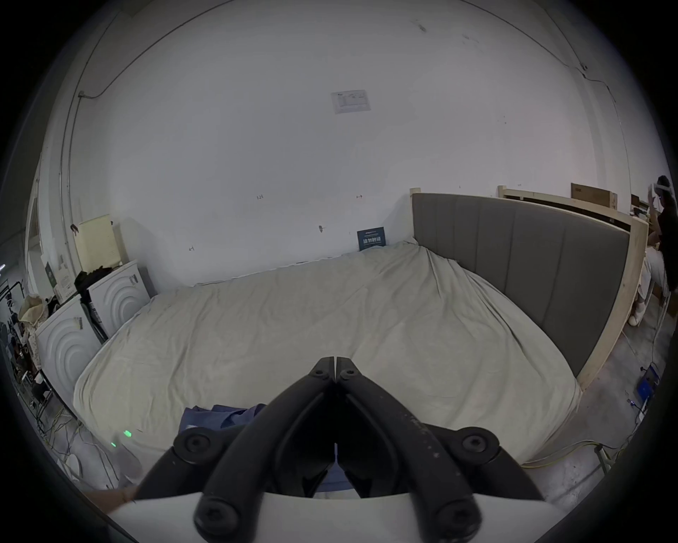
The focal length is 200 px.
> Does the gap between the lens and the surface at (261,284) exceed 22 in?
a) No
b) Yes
b
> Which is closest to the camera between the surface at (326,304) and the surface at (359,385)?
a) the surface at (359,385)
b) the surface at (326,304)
a
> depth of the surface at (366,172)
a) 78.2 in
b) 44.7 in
b
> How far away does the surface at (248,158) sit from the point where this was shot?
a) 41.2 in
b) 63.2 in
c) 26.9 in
a
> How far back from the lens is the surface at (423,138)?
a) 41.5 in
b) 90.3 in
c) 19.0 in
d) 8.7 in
a
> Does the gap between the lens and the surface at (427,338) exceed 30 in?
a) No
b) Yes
a
